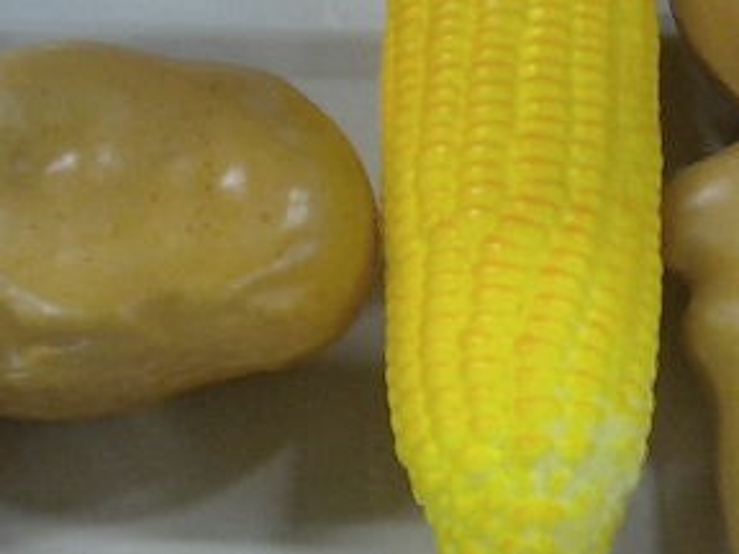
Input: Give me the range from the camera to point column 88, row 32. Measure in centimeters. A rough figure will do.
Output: 25 centimeters
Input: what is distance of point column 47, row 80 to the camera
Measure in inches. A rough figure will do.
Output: 8 inches
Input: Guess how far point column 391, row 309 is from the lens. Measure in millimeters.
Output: 199 millimeters
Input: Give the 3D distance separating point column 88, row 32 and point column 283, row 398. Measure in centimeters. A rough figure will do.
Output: 9 centimeters
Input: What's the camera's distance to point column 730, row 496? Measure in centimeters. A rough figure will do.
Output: 21 centimeters
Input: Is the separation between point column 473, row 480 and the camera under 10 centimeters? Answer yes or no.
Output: no
